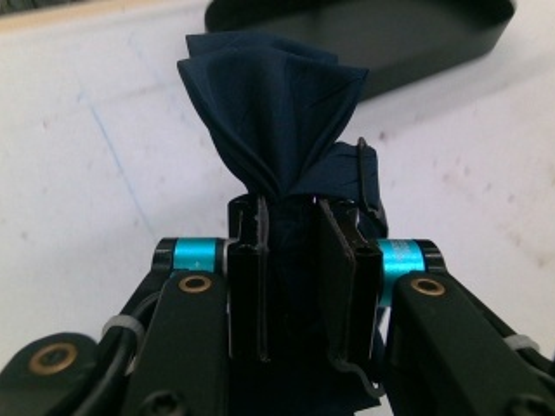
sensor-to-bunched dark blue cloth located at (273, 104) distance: 0.086 m
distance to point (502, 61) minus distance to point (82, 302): 0.173 m
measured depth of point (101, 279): 0.185 m
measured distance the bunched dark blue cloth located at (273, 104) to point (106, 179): 0.172 m
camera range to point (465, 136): 0.282 m
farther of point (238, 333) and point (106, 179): Point (106, 179)
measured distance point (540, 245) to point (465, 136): 0.093 m
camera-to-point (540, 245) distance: 0.228 m
